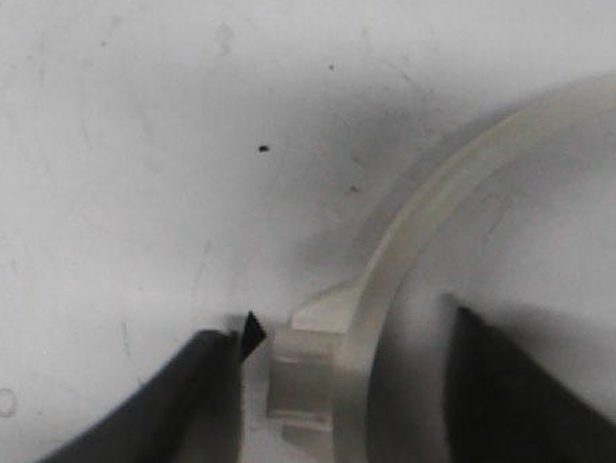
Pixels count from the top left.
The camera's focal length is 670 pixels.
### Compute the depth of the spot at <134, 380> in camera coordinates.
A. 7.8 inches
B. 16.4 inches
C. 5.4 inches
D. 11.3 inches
C.

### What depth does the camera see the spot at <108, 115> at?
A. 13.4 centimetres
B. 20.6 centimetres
A.

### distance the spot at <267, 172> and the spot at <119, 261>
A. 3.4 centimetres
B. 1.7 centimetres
A.

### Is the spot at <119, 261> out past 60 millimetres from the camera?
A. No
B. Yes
B.

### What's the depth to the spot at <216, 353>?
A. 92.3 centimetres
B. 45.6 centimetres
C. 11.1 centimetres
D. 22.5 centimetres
C.

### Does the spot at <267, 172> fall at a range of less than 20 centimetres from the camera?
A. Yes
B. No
A.

